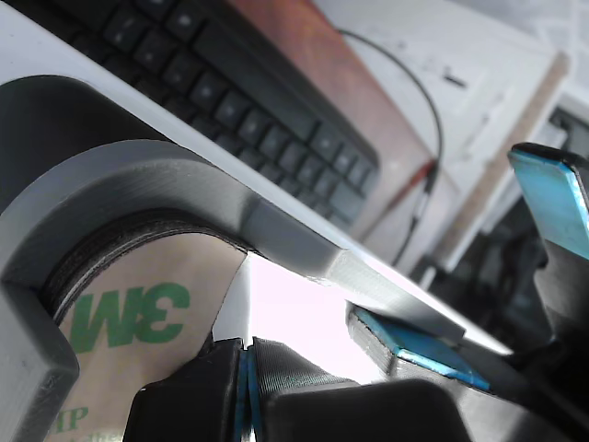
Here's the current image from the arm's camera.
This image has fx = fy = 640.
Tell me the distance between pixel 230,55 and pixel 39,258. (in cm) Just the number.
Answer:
46.5
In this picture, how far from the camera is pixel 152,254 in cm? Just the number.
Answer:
10.1
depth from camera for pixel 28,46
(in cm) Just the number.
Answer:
12.6
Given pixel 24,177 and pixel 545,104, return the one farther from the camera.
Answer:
pixel 545,104
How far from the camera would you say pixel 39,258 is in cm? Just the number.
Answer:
9.2
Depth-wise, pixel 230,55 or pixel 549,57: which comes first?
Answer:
pixel 230,55
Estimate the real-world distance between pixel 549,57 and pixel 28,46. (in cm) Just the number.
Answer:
206.2
